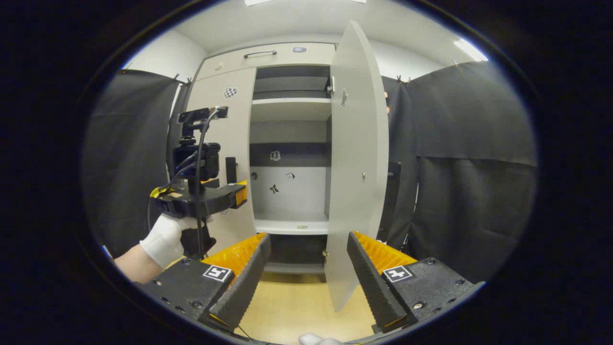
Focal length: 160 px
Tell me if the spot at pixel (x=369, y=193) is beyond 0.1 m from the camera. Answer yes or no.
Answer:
Yes
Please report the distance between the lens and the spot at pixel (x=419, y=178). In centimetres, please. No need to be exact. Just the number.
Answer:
92
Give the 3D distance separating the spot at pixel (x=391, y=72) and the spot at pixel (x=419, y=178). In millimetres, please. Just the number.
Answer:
1035
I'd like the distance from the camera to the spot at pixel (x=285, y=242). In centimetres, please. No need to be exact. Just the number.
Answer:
68
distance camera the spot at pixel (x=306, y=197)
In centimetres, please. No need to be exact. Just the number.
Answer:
77
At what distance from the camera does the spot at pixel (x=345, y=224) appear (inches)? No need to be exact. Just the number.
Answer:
11
